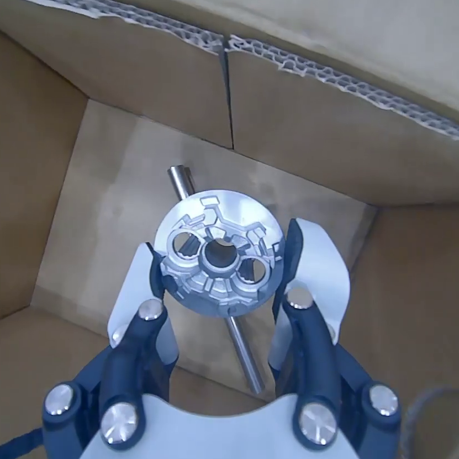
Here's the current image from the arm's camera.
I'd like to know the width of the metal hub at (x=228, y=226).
That'd be about 0.053 m.
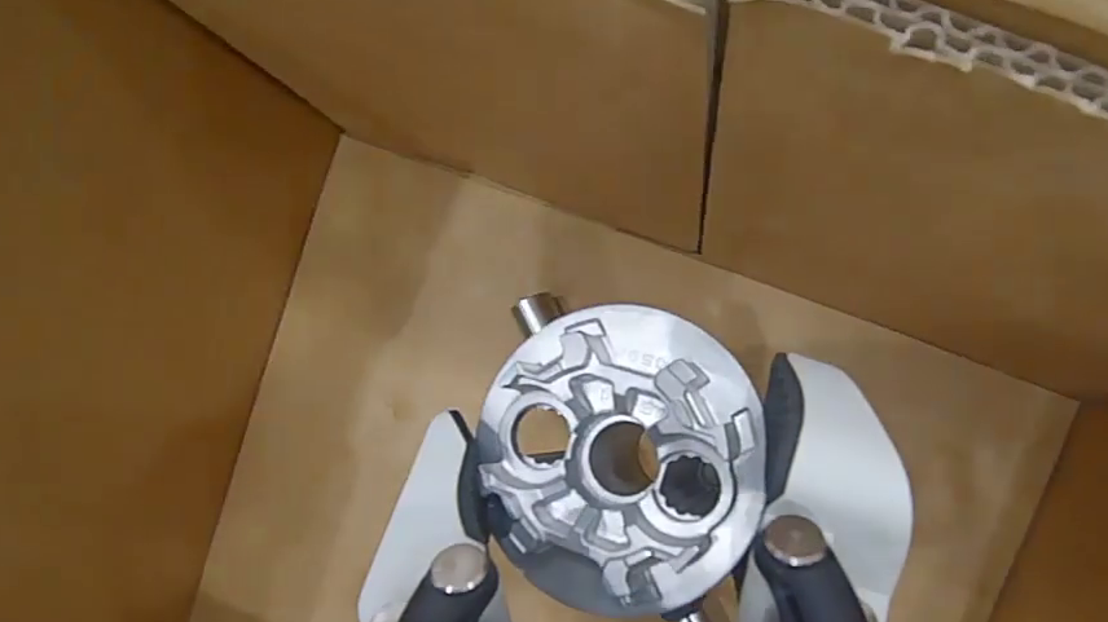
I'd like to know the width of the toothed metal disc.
That'd be about 0.049 m.
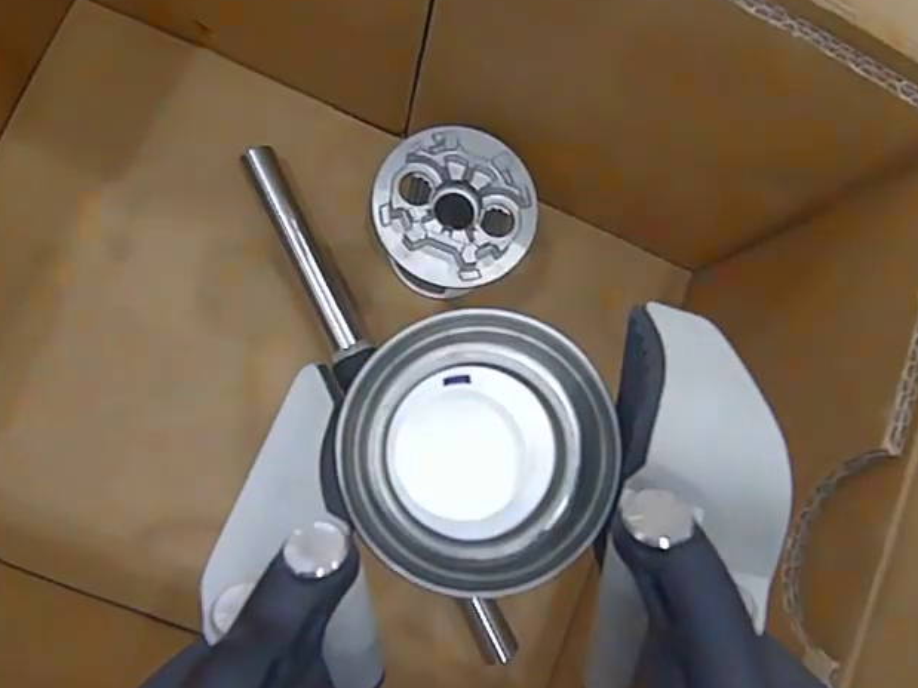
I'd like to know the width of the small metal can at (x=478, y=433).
That'd be about 0.038 m.
